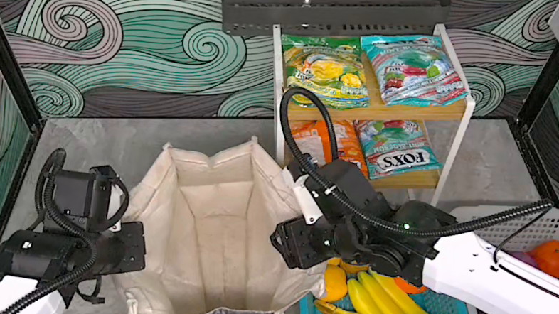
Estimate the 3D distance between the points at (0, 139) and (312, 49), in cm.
73.3
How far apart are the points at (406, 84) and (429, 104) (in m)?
0.047
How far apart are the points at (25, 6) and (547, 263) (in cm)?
110.8
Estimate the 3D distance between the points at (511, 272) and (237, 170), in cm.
46.5
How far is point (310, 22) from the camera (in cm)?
92.3
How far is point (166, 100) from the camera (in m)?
1.224
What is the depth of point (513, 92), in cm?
121.5
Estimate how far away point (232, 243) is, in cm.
101.1
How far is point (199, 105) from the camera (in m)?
1.242
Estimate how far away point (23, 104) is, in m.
1.208
